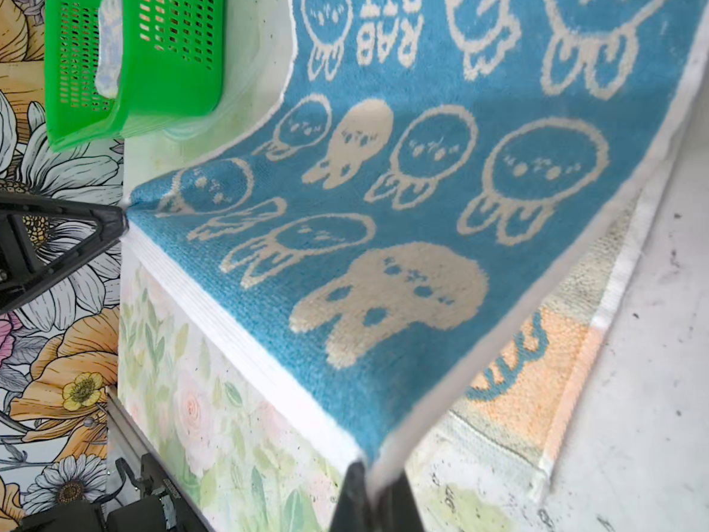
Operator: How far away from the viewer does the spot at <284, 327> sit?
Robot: 0.132 m.
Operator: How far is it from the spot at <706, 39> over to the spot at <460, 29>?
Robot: 0.105 m.
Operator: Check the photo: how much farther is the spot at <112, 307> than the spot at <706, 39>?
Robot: 0.599 m.
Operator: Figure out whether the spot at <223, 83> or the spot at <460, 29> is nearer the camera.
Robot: The spot at <460, 29>.
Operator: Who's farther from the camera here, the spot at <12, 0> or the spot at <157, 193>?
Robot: The spot at <12, 0>.
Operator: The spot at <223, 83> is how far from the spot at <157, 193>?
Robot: 0.200 m.
